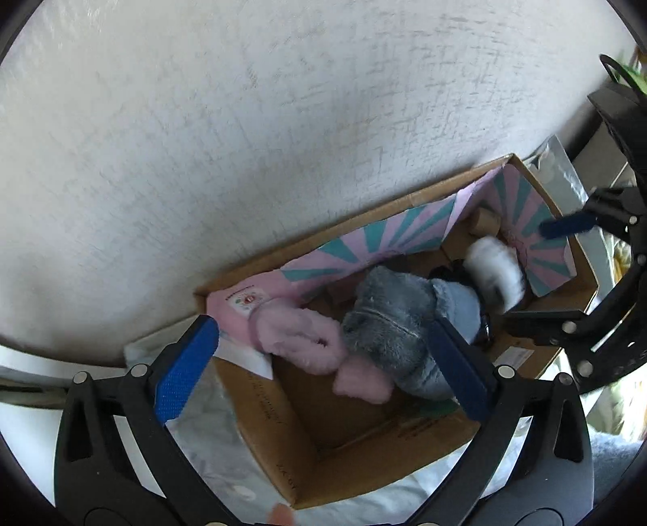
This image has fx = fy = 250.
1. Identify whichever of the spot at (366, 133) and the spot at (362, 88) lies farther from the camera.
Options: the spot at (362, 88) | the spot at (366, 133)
the spot at (366, 133)
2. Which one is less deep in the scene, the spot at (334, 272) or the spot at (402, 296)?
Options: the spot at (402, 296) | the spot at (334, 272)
the spot at (402, 296)
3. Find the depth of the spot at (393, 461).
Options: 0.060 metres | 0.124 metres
0.124 metres
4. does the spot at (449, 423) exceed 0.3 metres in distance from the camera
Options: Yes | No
No
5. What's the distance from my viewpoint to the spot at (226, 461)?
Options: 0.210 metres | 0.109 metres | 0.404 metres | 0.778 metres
0.210 metres
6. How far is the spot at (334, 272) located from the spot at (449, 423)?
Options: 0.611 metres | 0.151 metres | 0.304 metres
0.151 metres
